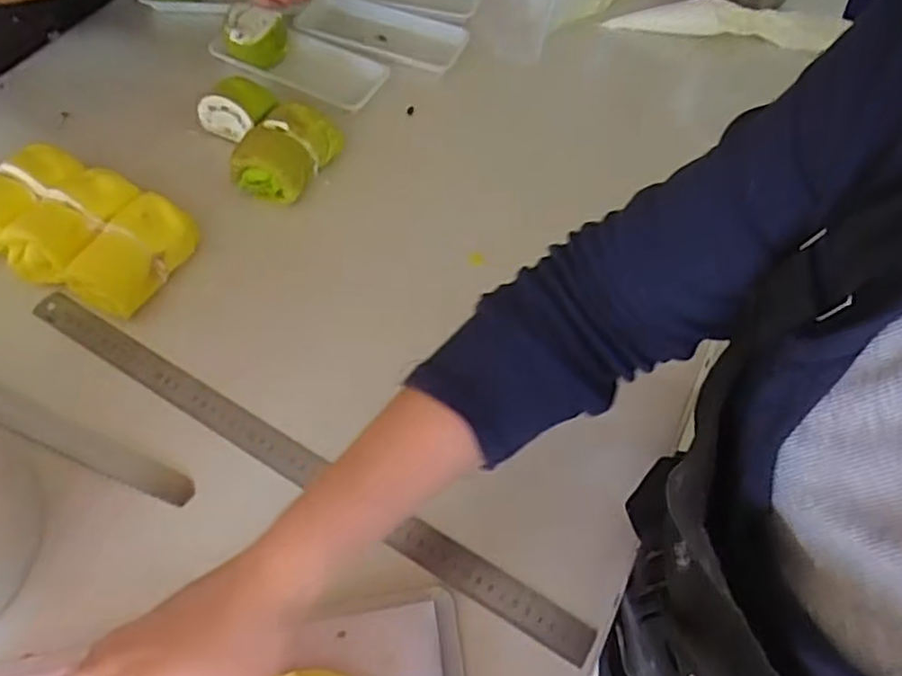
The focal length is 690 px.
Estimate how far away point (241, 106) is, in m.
0.67
